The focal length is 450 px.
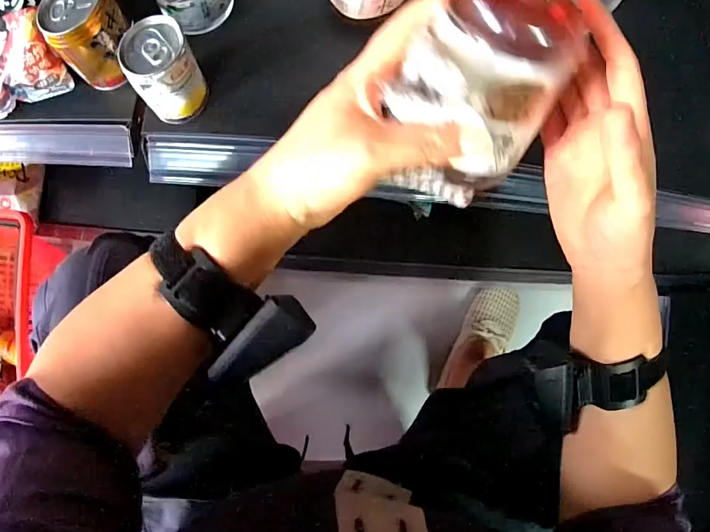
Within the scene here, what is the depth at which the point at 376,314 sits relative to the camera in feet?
2.54

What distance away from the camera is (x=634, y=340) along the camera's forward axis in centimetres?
25.3

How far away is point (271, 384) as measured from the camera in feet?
2.42

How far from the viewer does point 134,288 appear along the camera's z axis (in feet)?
0.79

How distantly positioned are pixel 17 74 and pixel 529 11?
41.4cm

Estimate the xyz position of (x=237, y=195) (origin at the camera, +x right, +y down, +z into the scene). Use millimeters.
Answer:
(-65, -38, 241)

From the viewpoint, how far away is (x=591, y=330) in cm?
26.9

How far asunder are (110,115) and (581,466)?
1.645 ft

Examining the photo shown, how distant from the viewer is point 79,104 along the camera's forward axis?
0.36 metres

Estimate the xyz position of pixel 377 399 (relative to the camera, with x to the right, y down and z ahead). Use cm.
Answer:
(3.9, 24.6, 80.2)

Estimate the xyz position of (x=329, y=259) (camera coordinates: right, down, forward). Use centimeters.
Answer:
(-4.2, -1.1, 72.8)

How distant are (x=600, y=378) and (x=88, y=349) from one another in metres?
0.32

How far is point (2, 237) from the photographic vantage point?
2.349 ft

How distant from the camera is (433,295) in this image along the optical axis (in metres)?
0.79

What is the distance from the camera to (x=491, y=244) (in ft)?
2.52
